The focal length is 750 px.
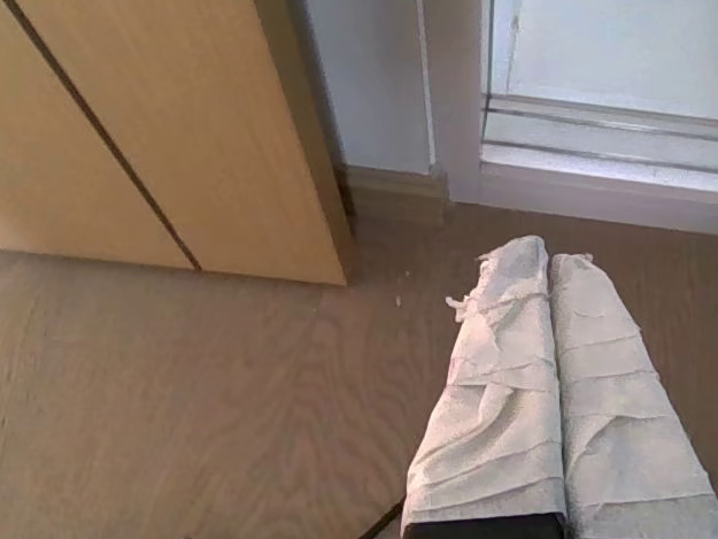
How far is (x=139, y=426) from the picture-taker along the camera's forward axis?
30.38 inches

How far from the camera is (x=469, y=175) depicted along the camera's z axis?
796 millimetres

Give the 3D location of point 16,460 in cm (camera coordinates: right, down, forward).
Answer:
(-32.9, 18.8, 77.7)

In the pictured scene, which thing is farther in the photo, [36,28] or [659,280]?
[659,280]

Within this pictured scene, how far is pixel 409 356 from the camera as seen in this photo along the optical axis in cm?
76.6

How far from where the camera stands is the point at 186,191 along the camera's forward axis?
2.193 ft

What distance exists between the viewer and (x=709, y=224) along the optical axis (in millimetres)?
773

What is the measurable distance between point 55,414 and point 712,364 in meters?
0.67

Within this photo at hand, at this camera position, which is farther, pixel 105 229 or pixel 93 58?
pixel 105 229

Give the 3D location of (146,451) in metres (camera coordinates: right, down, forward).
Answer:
(-0.203, 0.178, 0.759)

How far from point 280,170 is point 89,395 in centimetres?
34.7

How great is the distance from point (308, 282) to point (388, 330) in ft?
0.34

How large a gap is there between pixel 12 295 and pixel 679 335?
2.332 feet

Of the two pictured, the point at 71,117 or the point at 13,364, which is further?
the point at 13,364

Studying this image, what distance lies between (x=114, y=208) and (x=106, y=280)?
0.513ft

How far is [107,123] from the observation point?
0.59 metres

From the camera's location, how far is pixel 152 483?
2.442 ft

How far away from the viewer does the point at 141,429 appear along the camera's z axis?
771mm

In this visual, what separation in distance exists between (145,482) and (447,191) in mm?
424

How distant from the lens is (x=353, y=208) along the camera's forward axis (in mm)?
839

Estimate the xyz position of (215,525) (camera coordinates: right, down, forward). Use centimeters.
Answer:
(-13.1, 24.1, 71.7)
